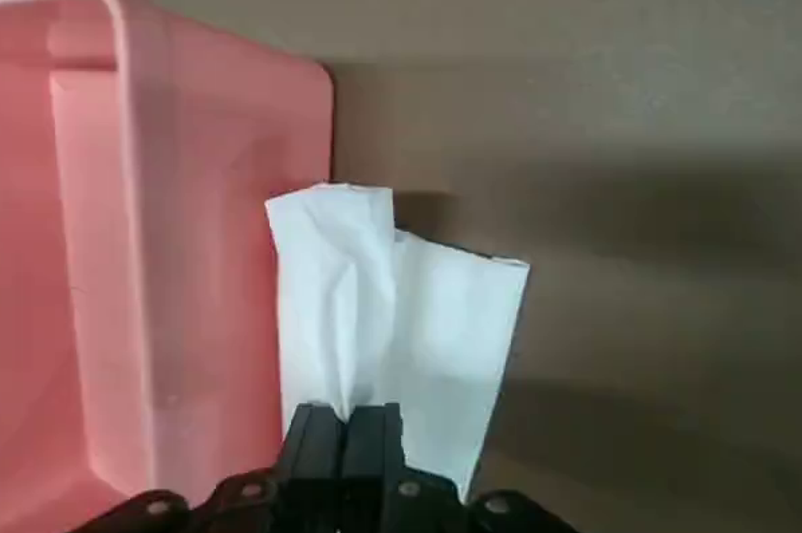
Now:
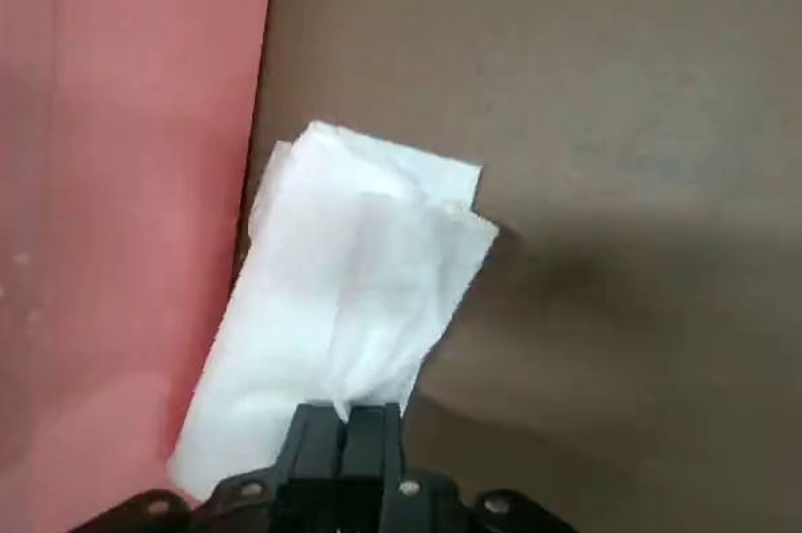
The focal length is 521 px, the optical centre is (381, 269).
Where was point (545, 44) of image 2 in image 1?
[573, 163]
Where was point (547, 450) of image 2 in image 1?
[603, 510]
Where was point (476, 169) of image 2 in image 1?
[521, 271]
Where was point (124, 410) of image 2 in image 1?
hidden
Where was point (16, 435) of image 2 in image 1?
hidden
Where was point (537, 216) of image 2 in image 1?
[578, 311]
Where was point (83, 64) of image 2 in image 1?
[199, 251]
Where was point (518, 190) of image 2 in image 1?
[559, 289]
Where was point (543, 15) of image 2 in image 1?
[570, 138]
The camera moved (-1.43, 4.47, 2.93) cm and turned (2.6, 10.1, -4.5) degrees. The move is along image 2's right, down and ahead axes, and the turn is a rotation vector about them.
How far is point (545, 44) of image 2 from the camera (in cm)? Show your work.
In image 1: (573, 163)
Lens distortion: small
Corrected for the turn = (573, 163) rotated by (-2.6, -10.1, 4.5) degrees = (479, 203)
Shift in y = 203 − 44 = 159 px
Pixels from centre = 203 − 269 = -66 px
Depth = (focal length × move down − pixels from centre × move ahead) / shift = (521 × 4.47 − (-66) × 2.93) / 159 = (2328.87 − (-193.38)) / 159 = 2522.25 / 159 = 15.9 cm
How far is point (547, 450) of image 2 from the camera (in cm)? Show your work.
In image 1: (603, 510)
Lens distortion: small
Corrected for the turn = (603, 510) rotated by (-2.6, -10.1, 4.5) degrees = (485, 538)
Shift in y = 538 − 450 = 88 px
Pixels from centre = 538 − 269 = 269 px
Depth = (focal length × move down − pixels from centre × move ahead) / shift = (521 × 4.47 − 269 × 2.93) / 88 = (2328.87 − 788.17) / 88 = 1540.7 / 88 = 17.5 cm
